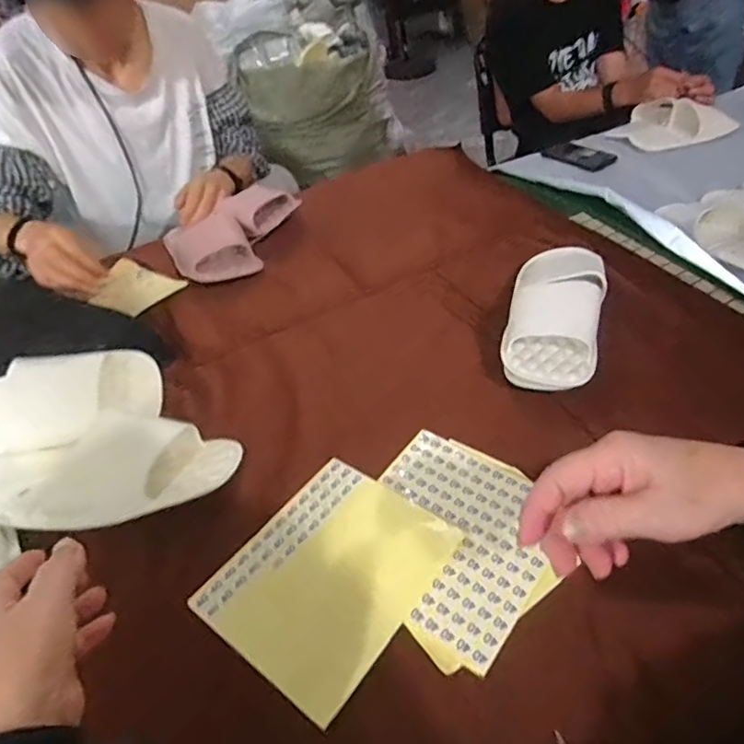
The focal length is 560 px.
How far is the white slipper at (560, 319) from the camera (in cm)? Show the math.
Opposite edges: (565, 246), (545, 392)
Physical size across the view: about 16.4 cm
Size in pixels = sqrt((565 - 545)^2 + (392 - 246)^2) = 147 px
Depth = focal length * physical size / size in pixels = 560 * 16.4 / 147 = 62.5 cm
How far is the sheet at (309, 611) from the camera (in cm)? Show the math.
Opposite edges: (410, 501), (256, 670)
Physical size across the view: about 18.5 cm
Size in pixels = sqrt((410 - 256)^2 + (670 - 501)^2) = 229 px
Depth = focal length * physical size / size in pixels = 560 * 18.5 / 229 = 45.2 cm
